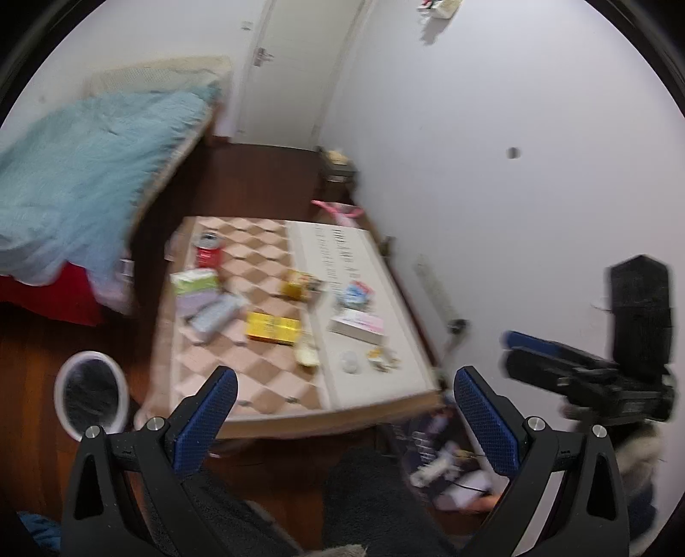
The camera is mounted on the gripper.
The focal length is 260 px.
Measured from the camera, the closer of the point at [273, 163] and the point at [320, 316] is the point at [320, 316].
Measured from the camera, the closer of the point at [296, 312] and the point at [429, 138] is the point at [296, 312].
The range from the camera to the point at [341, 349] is 53.9 centimeters.
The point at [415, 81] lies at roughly 107.9 centimeters from the camera.
